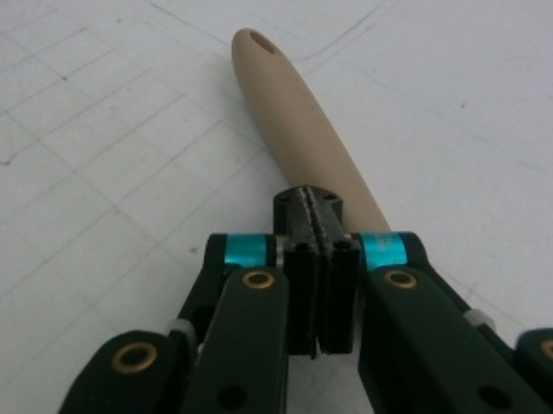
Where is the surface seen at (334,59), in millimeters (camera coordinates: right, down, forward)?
(24, -62, 158)

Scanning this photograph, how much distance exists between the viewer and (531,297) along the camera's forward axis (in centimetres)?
11.0

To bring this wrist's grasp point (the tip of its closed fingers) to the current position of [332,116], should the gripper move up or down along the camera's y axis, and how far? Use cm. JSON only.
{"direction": "up", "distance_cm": 4.0}

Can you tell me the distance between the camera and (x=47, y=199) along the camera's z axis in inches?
4.40

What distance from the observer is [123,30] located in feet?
0.512

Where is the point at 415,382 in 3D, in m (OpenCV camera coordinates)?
(0.019, 0.024, 0.051)

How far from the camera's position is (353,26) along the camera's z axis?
171mm

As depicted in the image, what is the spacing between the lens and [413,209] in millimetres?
122

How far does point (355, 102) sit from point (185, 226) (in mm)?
81

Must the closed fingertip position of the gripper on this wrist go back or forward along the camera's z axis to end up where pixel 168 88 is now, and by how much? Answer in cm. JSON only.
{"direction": "forward", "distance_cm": 2.8}

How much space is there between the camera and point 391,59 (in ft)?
0.528

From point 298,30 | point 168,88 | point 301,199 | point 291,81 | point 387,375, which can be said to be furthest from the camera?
point 298,30

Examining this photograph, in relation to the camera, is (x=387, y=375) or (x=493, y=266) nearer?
(x=387, y=375)

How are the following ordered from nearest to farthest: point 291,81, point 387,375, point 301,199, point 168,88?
point 387,375 → point 301,199 → point 291,81 → point 168,88

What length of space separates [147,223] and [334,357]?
0.211 ft

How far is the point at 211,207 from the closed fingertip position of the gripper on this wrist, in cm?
2.6

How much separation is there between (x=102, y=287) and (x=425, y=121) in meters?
0.125

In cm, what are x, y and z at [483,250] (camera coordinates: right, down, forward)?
(6.3, 1.4, 11.7)

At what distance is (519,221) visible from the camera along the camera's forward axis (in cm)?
12.4

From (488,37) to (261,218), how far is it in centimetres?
14.5

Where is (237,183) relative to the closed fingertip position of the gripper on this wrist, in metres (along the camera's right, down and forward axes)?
(-0.018, -0.014, 0.009)

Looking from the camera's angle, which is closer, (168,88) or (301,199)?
(301,199)

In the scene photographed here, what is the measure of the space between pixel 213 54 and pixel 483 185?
114 millimetres

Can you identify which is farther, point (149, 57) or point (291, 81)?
point (149, 57)

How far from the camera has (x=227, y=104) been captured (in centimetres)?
13.9

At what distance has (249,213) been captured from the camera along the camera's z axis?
0.380ft

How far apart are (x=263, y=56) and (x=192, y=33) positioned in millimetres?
53
